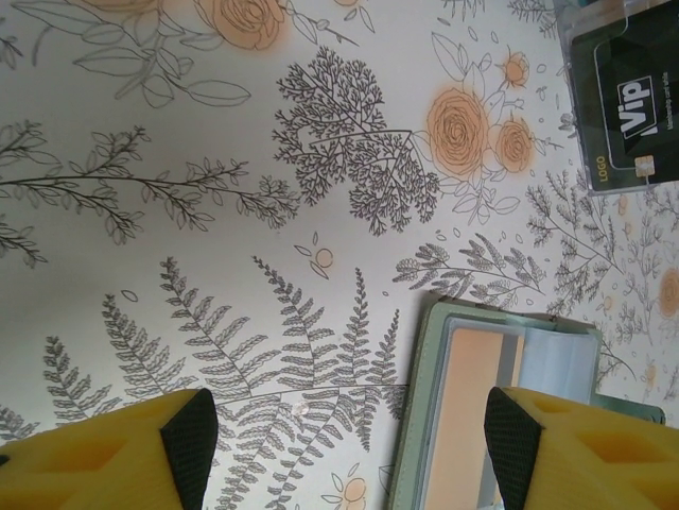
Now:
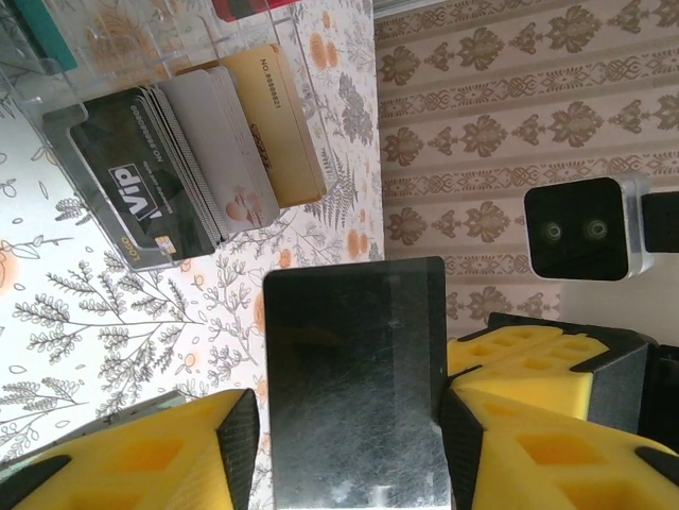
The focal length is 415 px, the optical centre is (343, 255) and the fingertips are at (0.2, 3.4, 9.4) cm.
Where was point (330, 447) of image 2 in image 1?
out of view
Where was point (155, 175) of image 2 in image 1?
[670, 87]
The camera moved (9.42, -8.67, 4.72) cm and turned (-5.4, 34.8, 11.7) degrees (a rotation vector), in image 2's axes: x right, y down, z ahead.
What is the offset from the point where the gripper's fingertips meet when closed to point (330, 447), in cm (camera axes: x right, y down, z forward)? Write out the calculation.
Match in image 1: out of view, so can't triangulate
Depth by eye ≈ 9.4 cm
Right of the camera = (x − centre x) × depth / focal length = (330 − 343) × 9.4 / 415 = -0.3 cm
Down from the camera = (y − centre y) × depth / focal length = (447 − 255) × 9.4 / 415 = 4.3 cm
Offset = (right, down, depth) − fingertips = (-0.3, 4.3, 9.4) − (0.2, 3.4, 9.4) = (-0.5, 0.9, 0.0) cm
Between the fingers? yes
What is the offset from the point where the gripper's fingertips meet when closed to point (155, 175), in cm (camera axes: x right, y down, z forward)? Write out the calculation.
Match in image 1: (670, 87)
Lens distortion: small
With the camera's turn undone = (670, 87) rotated by (5.4, -34.8, -11.7) degrees = (340, 49)
Shift in x = 340 − 155 = 185 px
Pixels from centre = 340 − 343 = -3 px
Depth = (focal length × move right − pixels from centre × move ahead) / shift = (415 × 9.42 − (-3) × 4.72) / 185 = (3909.3 − (-14.16)) / 185 = 3923.46 / 185 = 21.2 cm
Right of the camera = (x − centre x) × depth / focal length = (155 − 343) × 21.2 / 415 = -9.6 cm
Down from the camera = (y − centre y) × depth / focal length = (175 − 255) × 21.2 / 415 = -4.1 cm
Offset = (right, down, depth) − fingertips = (-9.6, -4.1, 21.2) − (0.2, 3.4, 9.4) = (-9.8, -7.5, 11.8) cm
Between the fingers? no
